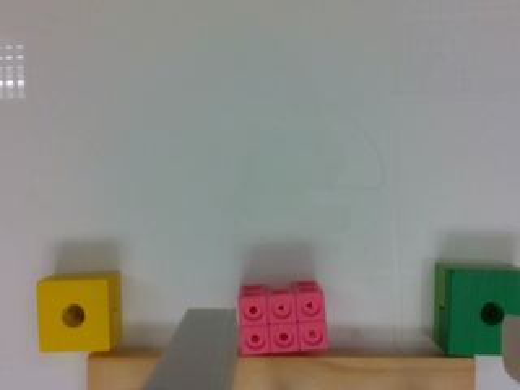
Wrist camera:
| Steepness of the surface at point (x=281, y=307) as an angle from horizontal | 2 deg |
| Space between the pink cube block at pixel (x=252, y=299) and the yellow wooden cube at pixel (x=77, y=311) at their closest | 88 millimeters |
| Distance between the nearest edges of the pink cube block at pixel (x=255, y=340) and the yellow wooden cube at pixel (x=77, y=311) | 88 millimeters |
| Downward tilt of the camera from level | 88 deg |
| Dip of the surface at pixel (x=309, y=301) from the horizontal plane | 4 deg |
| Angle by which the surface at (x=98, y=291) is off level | 1 deg |
